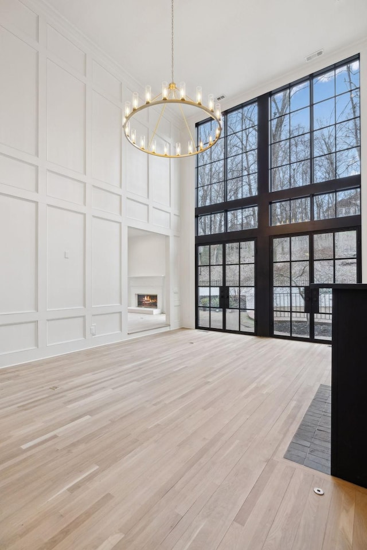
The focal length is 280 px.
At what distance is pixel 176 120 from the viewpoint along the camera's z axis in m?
7.79

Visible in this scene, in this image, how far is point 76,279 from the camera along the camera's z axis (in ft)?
16.9

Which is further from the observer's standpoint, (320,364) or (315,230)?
(315,230)

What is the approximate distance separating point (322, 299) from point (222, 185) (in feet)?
12.1

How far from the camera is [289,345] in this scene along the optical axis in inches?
217

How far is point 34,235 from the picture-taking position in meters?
4.55

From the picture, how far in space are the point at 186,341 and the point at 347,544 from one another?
15.3 ft

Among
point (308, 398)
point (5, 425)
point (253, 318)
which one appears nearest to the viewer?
point (5, 425)

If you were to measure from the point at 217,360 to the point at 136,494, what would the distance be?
3002mm

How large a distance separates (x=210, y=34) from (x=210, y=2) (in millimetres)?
600

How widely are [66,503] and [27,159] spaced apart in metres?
4.64

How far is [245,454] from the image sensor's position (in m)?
2.03

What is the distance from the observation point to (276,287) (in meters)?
6.29

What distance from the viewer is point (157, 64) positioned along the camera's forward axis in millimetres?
6008

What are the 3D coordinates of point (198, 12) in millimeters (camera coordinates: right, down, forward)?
(265, -4567, 4879)

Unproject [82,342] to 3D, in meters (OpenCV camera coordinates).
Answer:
(-1.87, 1.27, 5.22)

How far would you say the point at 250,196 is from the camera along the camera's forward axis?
6.71 meters

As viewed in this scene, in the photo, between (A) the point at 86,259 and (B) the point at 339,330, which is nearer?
(B) the point at 339,330

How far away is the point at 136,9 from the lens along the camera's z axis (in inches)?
188

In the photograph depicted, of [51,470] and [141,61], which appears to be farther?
[141,61]

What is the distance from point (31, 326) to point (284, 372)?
3.92 m

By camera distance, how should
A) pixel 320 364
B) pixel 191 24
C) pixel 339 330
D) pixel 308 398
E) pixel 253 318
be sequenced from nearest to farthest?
pixel 339 330, pixel 308 398, pixel 320 364, pixel 191 24, pixel 253 318

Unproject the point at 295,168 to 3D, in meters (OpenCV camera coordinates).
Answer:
(2.47, -2.36, 6.18)
